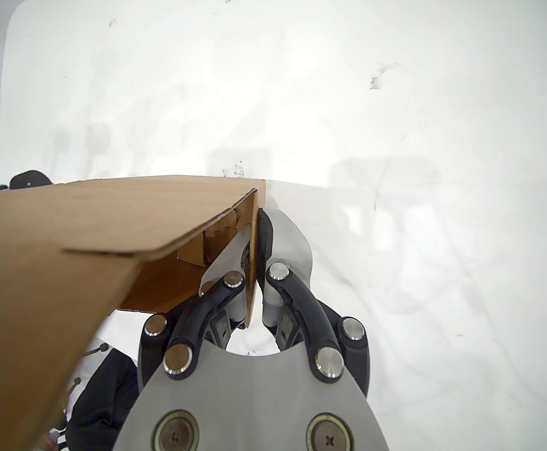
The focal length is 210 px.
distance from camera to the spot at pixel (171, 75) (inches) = 8
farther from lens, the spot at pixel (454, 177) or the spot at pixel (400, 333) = spot at pixel (400, 333)
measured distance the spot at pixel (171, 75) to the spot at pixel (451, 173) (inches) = 11
